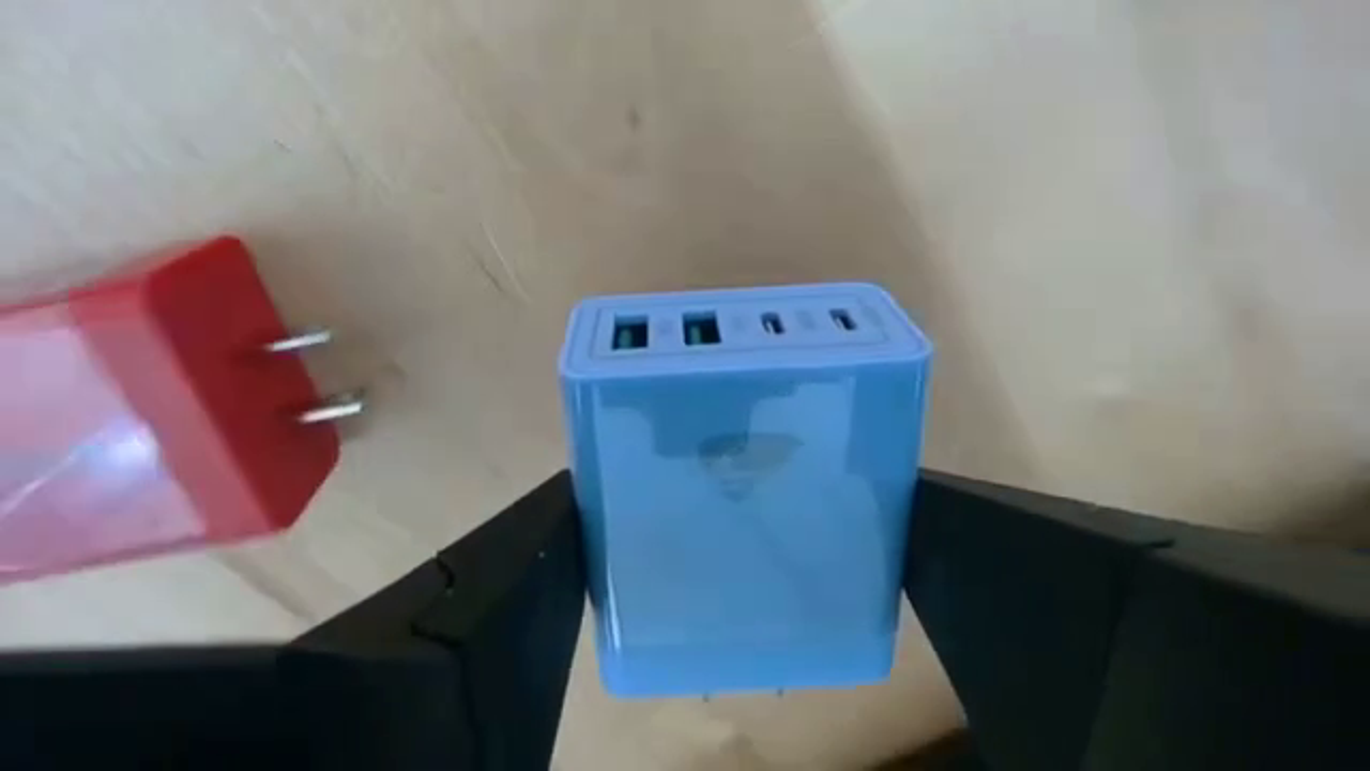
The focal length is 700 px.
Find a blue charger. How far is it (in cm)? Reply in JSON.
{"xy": [741, 491], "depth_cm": 9.0}
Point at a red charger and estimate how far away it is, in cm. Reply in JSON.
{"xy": [140, 407], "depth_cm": 10.0}
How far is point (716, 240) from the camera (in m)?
0.12
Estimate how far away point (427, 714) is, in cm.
5.2
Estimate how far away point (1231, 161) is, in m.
0.12
